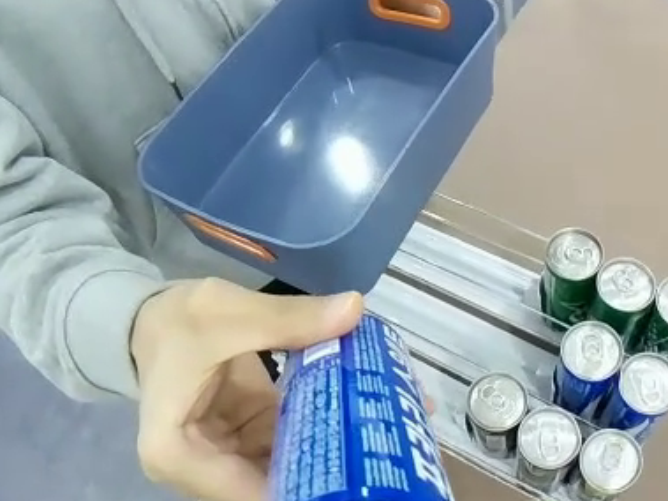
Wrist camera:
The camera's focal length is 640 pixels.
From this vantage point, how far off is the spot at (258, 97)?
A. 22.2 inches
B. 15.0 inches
A
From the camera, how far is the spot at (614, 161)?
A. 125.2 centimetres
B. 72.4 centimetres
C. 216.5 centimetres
B
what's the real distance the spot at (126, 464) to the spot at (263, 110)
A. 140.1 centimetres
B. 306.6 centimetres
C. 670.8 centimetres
A
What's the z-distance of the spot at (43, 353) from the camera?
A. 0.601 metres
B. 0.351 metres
B
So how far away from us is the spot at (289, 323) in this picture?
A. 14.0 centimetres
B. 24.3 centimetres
B
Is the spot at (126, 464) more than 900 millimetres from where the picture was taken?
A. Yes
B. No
A
